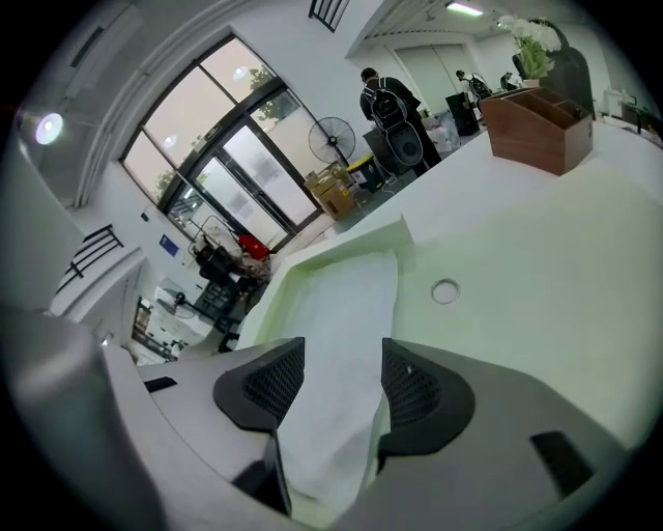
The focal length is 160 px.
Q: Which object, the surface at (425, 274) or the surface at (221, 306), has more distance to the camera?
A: The surface at (221, 306).
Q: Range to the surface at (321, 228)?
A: Around 2.7 m.
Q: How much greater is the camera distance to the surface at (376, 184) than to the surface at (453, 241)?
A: Around 2.1 m.
